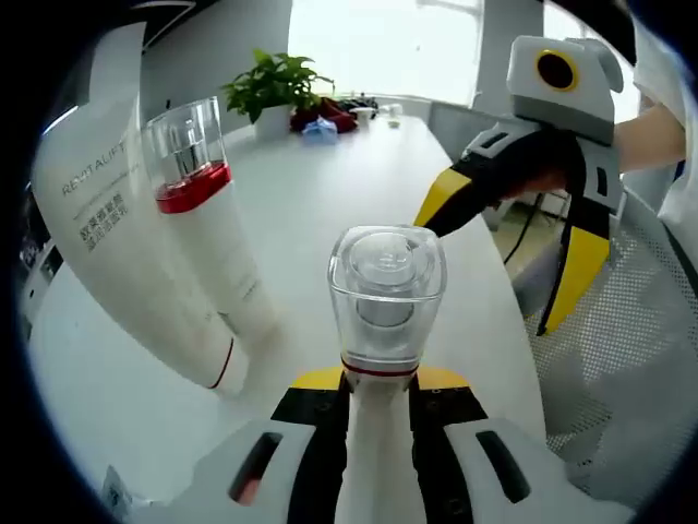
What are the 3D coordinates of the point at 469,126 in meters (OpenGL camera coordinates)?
(0.563, 0.820, -1.057)

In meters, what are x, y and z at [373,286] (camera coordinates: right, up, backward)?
(0.001, -0.005, -0.060)

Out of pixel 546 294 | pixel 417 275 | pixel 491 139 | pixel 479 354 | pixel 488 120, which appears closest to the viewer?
pixel 417 275

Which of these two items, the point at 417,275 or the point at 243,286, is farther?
the point at 243,286

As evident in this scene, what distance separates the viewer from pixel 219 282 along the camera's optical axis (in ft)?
0.353

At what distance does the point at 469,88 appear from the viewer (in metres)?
1.460

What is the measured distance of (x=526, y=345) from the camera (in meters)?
0.166

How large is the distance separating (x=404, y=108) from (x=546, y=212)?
6.090 feet

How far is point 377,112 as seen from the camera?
1.289 meters

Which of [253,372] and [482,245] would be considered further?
[482,245]

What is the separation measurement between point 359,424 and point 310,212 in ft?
0.862

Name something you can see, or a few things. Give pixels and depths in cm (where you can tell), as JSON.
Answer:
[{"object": "tube", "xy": [120, 236]}, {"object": "pump bottle", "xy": [206, 229], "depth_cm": 8.9}, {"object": "little clear-capped bottle", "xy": [384, 301]}]

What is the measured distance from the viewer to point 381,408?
0.132m

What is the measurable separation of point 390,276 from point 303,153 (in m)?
0.581

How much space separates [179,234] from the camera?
7.8 cm

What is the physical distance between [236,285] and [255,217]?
20.8 cm

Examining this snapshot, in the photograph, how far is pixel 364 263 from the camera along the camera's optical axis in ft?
0.200

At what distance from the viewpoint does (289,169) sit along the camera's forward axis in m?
0.432
